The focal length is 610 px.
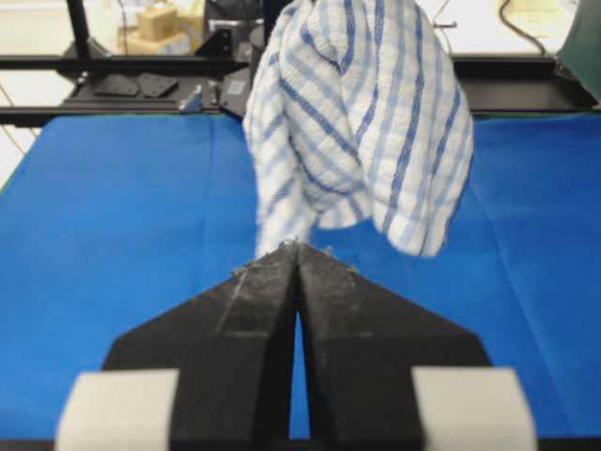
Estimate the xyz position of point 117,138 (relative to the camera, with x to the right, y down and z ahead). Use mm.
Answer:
(-211, -114, 719)

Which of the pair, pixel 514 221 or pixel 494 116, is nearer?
pixel 514 221

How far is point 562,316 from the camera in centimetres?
49.7

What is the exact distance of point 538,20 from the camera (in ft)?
3.60

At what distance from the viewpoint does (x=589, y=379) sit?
44.7cm

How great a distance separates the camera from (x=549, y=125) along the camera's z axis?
74.8cm

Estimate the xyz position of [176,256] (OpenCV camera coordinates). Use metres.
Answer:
(-0.109, 0.019, 0.551)

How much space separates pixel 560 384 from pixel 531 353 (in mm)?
31

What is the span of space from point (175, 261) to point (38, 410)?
173 millimetres

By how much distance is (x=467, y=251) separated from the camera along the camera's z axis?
562mm

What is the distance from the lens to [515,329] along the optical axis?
486mm

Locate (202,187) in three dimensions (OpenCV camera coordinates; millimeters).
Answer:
(-99, -50, 640)

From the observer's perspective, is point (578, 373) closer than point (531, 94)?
Yes

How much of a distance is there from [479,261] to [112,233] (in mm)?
341

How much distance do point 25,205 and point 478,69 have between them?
2.099 ft

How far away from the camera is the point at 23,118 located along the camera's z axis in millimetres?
780

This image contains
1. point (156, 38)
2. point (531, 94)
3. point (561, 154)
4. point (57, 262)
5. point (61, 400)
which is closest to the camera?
point (61, 400)

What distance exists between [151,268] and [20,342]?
4.80 inches

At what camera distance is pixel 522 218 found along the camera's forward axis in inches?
23.72

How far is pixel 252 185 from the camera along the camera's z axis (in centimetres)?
64.4

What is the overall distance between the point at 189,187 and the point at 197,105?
6.59 inches

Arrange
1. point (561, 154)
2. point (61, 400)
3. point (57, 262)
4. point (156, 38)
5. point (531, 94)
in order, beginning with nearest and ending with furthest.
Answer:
1. point (61, 400)
2. point (57, 262)
3. point (561, 154)
4. point (531, 94)
5. point (156, 38)

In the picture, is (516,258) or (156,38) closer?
(516,258)
